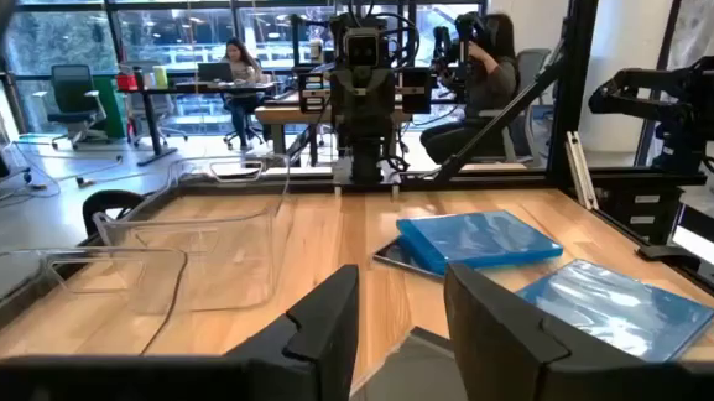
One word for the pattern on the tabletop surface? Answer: Woodgrain
Check: the point at column 430, row 381 nearer than 0.47 ft to camera? Answer: no
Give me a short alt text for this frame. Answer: Robot gripper over a wooden workbench
Work out how far pixel column 181, row 53 is from the camera's viewpoint. Use feet. Answer: approximately 13 ft
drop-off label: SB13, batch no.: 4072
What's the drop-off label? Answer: The drop-off label is SB13.
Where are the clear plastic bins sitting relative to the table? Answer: They're on the left side of the wooden tabletop.
